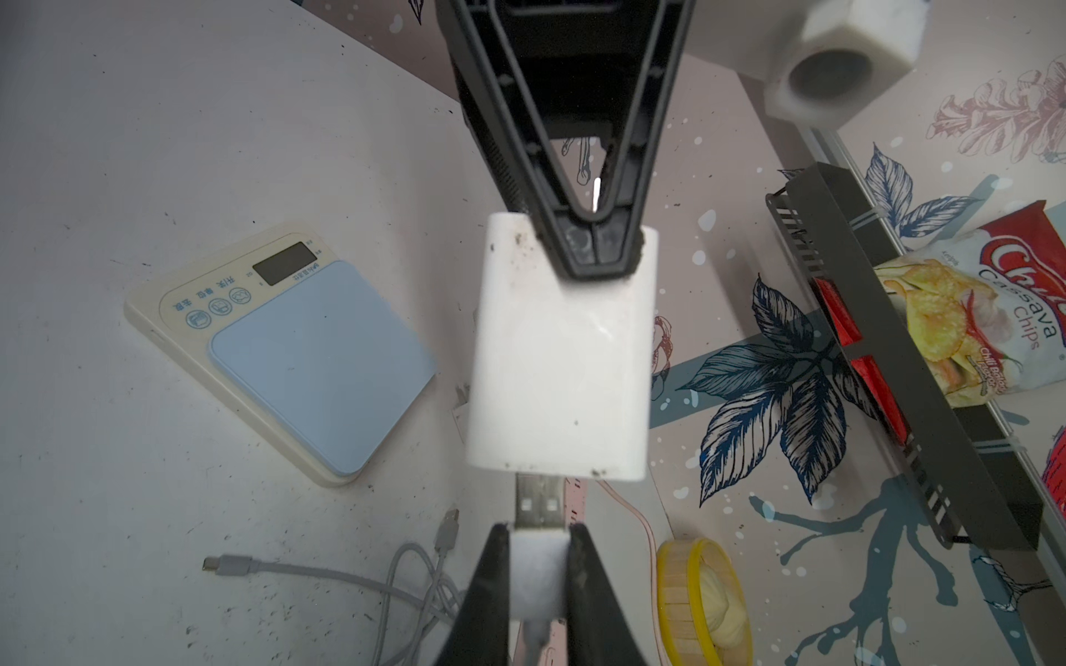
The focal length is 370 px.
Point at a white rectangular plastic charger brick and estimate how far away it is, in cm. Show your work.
Pixel: (560, 387)
Edge pixels: (475, 339), (650, 353)
Size in the image = √((650 − 475)² + (353 − 339)²) = 176 px
True size ≈ 4.2 cm
Depth = focal length × true size ÷ size in the image = 370 × 4.2 ÷ 176 = 8.8 cm
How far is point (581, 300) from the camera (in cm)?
8.9
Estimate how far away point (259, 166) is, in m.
0.333
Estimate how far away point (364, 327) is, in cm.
31.4
